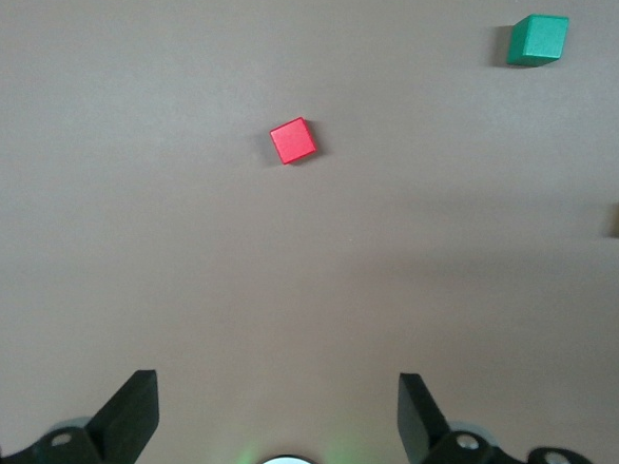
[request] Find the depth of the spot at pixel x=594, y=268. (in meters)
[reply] 0.630 m
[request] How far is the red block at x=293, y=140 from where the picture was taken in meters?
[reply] 0.551 m
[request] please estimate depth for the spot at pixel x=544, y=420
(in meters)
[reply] 0.682 m
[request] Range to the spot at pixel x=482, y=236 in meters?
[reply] 0.625 m
